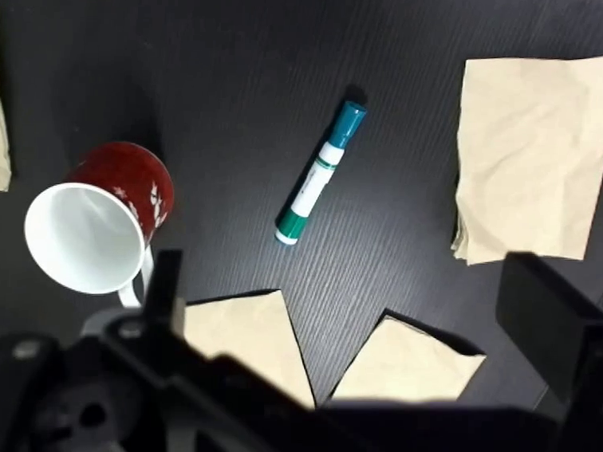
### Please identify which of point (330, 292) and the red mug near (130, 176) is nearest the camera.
The red mug near (130, 176) sits closer.

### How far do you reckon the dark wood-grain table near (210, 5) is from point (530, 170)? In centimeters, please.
Around 27.8cm, point to point.

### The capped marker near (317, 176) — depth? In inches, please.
Close to 18.6in.

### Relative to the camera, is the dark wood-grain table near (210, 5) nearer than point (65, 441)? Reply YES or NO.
NO

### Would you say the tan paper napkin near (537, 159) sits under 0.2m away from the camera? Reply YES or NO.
NO

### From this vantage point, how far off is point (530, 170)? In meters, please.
About 0.482m from the camera.

